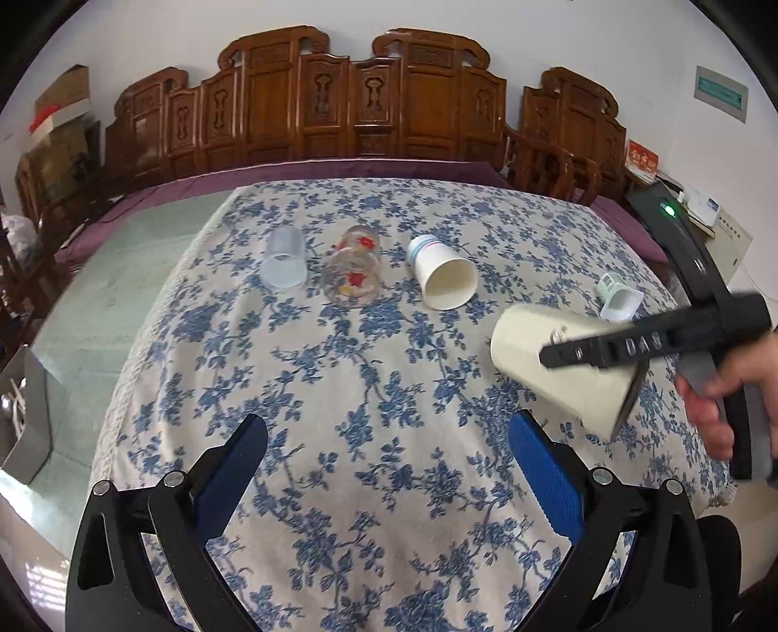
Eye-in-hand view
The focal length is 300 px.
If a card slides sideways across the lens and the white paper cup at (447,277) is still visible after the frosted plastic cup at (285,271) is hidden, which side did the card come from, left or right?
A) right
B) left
B
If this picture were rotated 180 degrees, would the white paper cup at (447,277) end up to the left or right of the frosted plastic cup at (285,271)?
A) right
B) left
B
